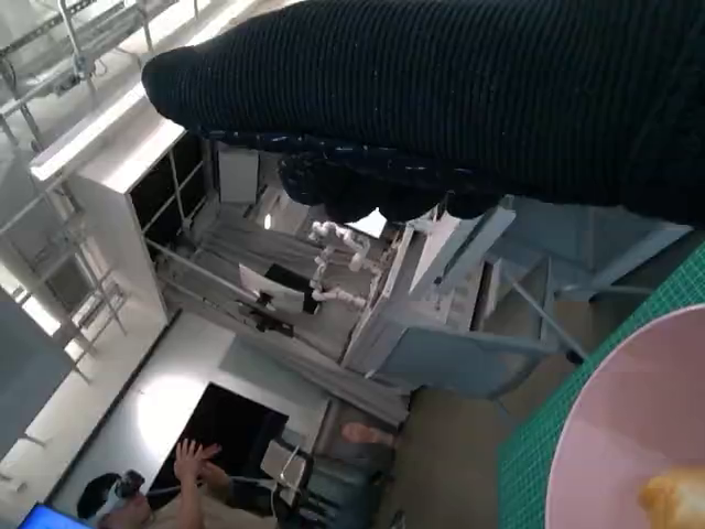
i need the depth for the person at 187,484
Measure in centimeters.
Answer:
The person at 187,484 is at a depth of 133.2 centimetres.
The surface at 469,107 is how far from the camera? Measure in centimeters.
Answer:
The camera is separated from the surface at 469,107 by 6.9 centimetres.
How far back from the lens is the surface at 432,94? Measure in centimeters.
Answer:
Along the camera's viewing axis, the surface at 432,94 is 7.1 centimetres out.
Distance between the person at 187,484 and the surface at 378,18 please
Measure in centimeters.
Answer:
Measured point to point, the person at 187,484 and the surface at 378,18 are 152.8 centimetres apart.
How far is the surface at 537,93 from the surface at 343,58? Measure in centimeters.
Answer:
The direct distance between the surface at 537,93 and the surface at 343,58 works out to 3.1 centimetres.
